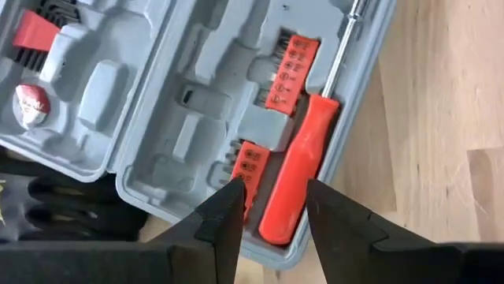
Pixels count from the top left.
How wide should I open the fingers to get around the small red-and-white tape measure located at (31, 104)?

2.1 centimeters, roughly.

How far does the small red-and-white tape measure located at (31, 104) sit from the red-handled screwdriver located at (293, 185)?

About 19.6 centimeters apart.

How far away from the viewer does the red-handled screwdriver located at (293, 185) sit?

That's 14.5 centimeters.

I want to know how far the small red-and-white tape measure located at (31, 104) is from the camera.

18.4 centimeters, roughly.

